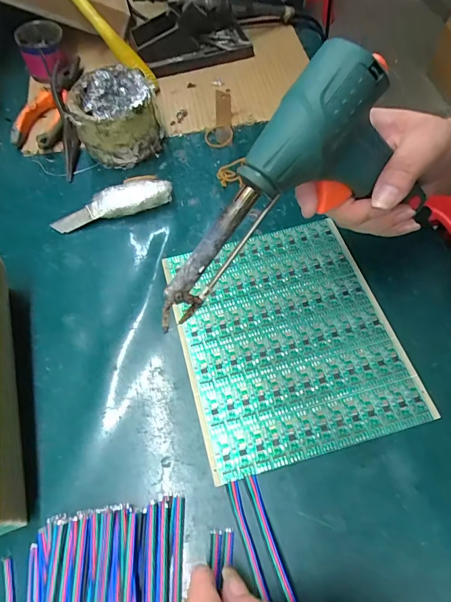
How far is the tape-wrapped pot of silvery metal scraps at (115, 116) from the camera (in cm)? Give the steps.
Endpoints: (95, 69), (134, 166)
Real size ≈ 10.9 cm
Apparent size = sqrt((134 - 95)^2 + (166 - 69)^2) = 105 px
Focal length ≈ 380 px
Depth = focal length * real size / apparent size = 380 * 10.9 / 105 = 39.4 cm
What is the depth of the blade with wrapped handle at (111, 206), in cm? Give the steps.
Endpoints: (50, 224), (172, 189)
Real size ≈ 12.5 cm
Apparent size = sqrt((172 - 50)^2 + (224 - 189)^2) = 127 px
Depth = focal length * real size / apparent size = 380 * 12.5 / 127 = 37.4 cm
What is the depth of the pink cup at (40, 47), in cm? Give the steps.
Endpoints: (41, 19), (41, 83)
Real size ≈ 7.8 cm
Apparent size = 83 - 19 = 64 px
Depth = focal length * real size / apparent size = 380 * 7.8 / 64 = 46.3 cm
